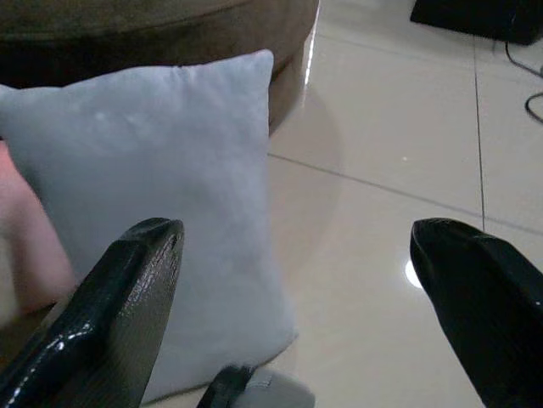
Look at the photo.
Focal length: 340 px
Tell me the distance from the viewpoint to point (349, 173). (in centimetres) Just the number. 72.3
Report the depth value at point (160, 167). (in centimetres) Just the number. 30.9
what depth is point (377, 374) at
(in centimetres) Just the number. 48.6
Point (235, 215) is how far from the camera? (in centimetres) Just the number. 34.0
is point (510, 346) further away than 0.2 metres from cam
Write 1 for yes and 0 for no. 0
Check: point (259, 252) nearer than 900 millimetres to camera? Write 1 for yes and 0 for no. 1
